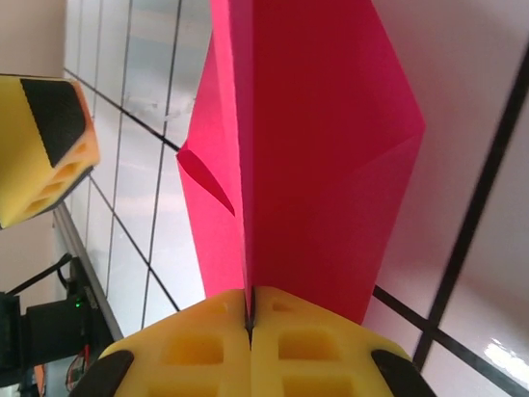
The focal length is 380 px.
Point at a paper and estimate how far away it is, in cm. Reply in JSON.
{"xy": [297, 156], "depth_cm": 9.4}
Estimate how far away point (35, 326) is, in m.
0.393
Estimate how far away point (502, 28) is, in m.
0.090
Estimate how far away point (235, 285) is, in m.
0.121
